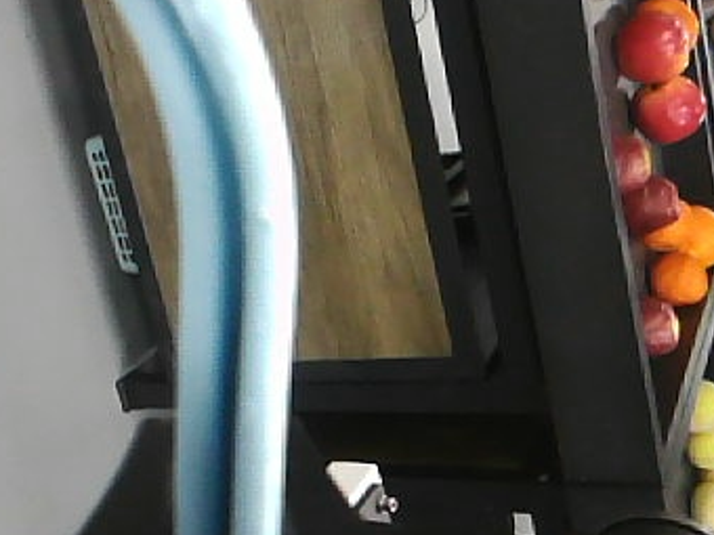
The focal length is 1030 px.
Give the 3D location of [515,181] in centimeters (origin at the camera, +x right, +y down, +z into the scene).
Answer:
(16.1, -8.9, 109.8)

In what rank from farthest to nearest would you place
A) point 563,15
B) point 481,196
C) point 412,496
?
point 412,496
point 481,196
point 563,15

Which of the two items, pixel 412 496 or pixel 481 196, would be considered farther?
pixel 412 496

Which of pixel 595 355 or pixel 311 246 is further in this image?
pixel 311 246

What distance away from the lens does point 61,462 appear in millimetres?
1361

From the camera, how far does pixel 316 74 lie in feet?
3.993

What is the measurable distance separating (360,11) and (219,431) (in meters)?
1.121

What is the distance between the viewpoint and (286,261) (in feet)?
0.279

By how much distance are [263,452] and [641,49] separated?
1.395m

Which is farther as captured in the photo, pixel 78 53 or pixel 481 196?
pixel 78 53

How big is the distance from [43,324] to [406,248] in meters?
0.495

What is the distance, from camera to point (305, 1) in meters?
1.191

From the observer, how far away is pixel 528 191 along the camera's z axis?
3.586 feet

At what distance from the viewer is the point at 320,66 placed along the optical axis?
1211mm

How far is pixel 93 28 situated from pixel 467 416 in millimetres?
681

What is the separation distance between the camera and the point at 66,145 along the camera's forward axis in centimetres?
141.5

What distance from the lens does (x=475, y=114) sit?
1.128 m

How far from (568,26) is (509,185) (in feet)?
0.576

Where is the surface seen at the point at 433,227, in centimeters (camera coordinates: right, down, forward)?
(8.6, -4.6, 120.5)

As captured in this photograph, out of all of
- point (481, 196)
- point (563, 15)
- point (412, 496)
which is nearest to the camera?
point (563, 15)

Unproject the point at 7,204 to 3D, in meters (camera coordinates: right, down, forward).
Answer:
(-0.452, -0.081, 1.304)

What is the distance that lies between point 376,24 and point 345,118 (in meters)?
0.118

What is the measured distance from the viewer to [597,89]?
102.8 cm
